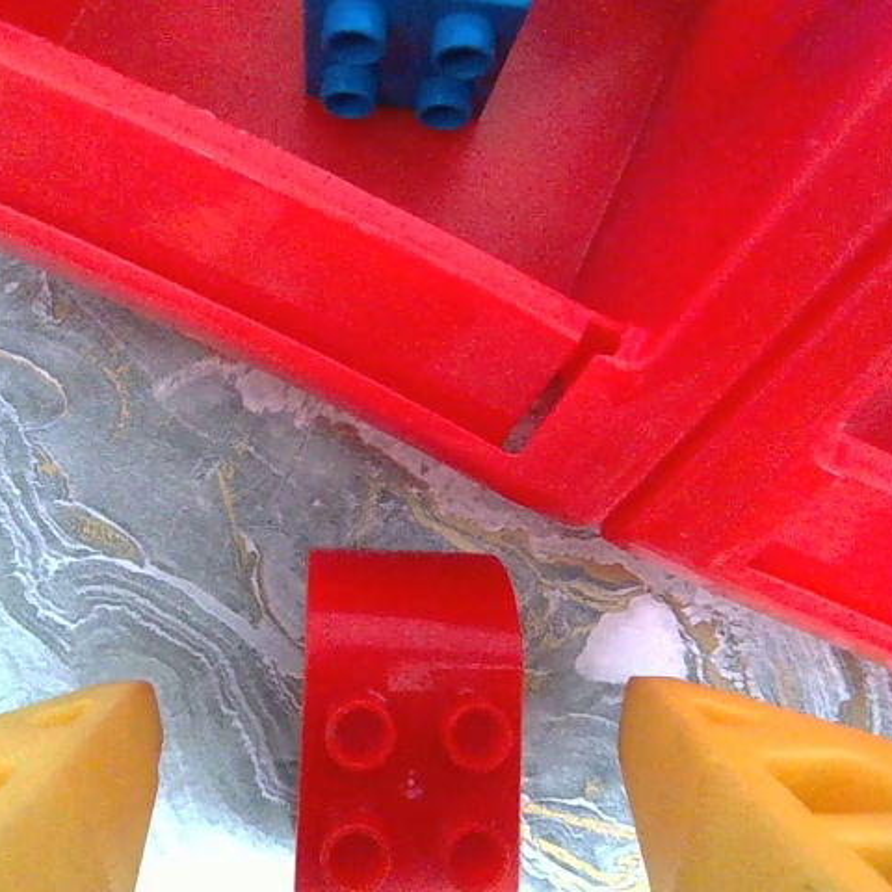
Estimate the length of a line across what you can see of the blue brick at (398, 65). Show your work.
True size ~ 3.2 cm
Edge pixels: (305, 65), (504, 65)
Size in pixels = 504 - 305 = 199 px
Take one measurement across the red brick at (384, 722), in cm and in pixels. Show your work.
True size ~ 2.6 cm
Edge pixels: (303, 720), (521, 726)
Size in pixels = sqrt((521 - 303)**2 + (726 - 720)**2) = 218 px
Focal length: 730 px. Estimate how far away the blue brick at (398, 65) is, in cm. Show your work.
Distance = focal length * true size / size in pixels = 730 * 3.2 / 199 = 11.7 cm
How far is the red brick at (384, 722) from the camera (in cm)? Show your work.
Distance = focal length * true size / size in pixels = 730 * 2.6 / 218 = 8.7 cm
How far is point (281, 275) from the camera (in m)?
0.086
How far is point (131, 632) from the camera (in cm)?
11.8
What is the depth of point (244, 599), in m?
0.120
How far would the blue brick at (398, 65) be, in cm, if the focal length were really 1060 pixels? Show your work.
Distance = focal length * true size / size in pixels = 1060 * 3.2 / 199 = 17.0 cm
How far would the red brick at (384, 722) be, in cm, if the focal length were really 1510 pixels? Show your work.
Distance = focal length * true size / size in pixels = 1510 * 2.6 / 218 = 18.0 cm
